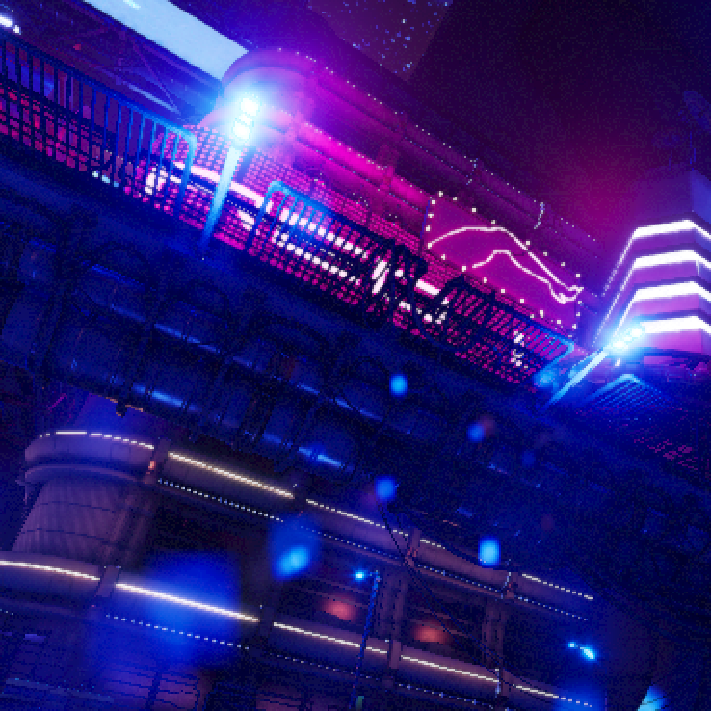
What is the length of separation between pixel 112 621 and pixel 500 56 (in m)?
62.8

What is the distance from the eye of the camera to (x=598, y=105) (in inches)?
2216

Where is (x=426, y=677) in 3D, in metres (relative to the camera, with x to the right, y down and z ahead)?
(2.67, 12.19, 21.60)

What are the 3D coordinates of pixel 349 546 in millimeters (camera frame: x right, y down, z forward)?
(-189, 7474, 23355)

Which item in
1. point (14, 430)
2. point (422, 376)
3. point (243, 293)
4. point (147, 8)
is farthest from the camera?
point (147, 8)

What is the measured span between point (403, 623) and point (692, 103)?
39.1 metres

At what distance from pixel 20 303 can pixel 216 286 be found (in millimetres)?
3517

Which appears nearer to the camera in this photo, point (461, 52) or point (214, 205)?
point (214, 205)

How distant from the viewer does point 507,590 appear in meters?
24.8

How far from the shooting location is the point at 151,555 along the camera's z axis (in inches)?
847

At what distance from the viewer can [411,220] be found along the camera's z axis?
34686 mm

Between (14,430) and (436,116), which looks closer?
(14,430)

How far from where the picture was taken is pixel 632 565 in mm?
15113

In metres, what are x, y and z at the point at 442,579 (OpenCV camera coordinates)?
(3.59, 9.27, 24.18)

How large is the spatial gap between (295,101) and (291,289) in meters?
25.2

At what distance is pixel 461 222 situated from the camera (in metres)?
33.6

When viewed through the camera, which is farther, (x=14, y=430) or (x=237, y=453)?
(x=14, y=430)

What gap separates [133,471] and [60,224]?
11.8 metres

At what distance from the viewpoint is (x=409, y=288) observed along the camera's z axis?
10.6 m

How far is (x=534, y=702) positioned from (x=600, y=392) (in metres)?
16.7

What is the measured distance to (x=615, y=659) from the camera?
2343cm

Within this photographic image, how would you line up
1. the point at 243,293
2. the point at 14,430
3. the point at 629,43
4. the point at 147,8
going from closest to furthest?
the point at 243,293 < the point at 14,430 < the point at 147,8 < the point at 629,43

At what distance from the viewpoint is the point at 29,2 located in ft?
133
